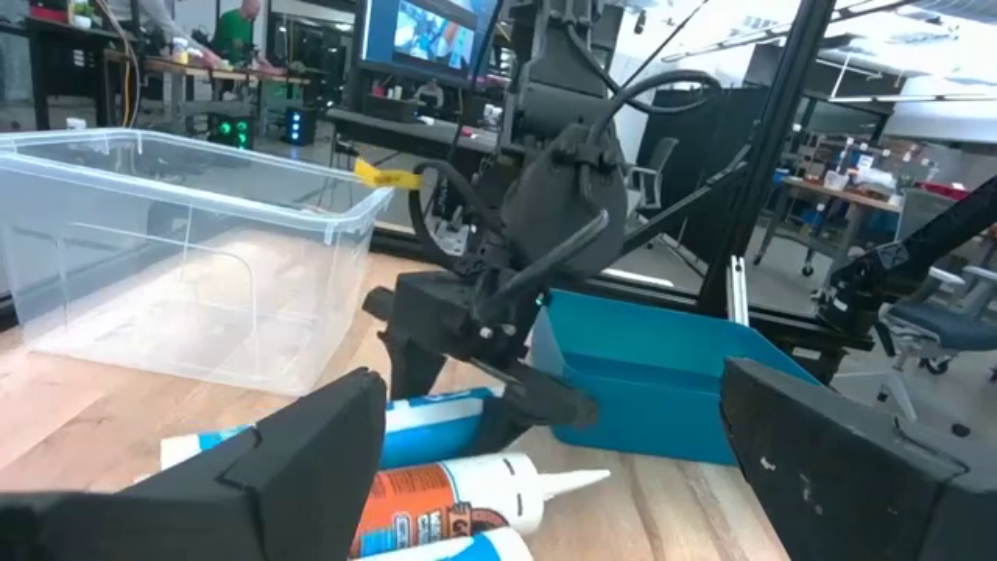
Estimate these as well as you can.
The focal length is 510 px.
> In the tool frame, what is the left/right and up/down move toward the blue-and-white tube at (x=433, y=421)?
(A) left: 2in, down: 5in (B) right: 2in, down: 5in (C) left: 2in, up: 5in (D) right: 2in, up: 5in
(A)
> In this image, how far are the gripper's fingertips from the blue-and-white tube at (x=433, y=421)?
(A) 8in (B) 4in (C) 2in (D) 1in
(A)
